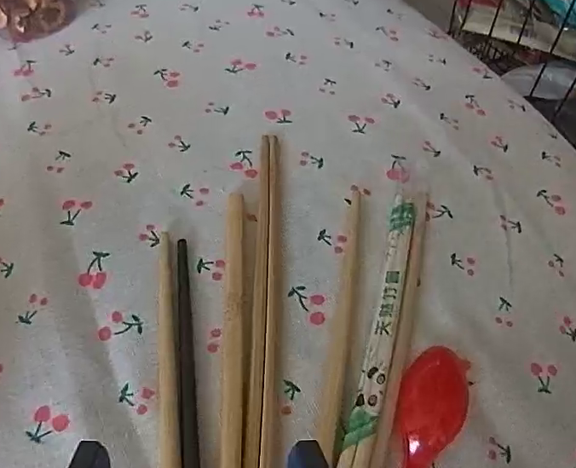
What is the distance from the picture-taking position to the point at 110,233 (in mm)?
215

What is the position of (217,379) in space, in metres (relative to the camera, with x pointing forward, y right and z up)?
(0.184, -0.025, -0.053)

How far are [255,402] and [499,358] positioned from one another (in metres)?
0.10

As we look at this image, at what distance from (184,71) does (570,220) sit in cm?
22.5

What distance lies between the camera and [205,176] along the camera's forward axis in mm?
240

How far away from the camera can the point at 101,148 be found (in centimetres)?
24.3

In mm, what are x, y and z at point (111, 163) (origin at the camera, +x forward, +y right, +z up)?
(238, -83, 35)

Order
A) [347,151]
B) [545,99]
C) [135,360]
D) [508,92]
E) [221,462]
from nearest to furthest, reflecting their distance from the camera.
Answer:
[221,462] < [135,360] < [347,151] < [508,92] < [545,99]

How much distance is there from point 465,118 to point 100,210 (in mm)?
209

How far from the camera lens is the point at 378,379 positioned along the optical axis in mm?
181

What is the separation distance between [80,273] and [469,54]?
0.29 meters

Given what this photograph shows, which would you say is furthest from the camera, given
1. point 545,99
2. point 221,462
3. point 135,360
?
point 545,99

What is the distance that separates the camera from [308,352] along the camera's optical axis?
7.65 inches

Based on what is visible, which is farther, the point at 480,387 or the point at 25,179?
the point at 25,179

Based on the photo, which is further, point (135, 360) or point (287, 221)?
point (287, 221)

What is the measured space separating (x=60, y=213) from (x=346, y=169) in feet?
0.44

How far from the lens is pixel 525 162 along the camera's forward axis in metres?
0.28

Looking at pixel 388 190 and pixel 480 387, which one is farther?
pixel 388 190

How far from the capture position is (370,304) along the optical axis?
210mm

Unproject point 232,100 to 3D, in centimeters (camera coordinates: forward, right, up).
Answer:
(27.4, -2.8, 7.2)

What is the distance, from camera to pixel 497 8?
1.473ft

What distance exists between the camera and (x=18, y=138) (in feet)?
0.79

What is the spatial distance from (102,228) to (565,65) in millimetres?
419
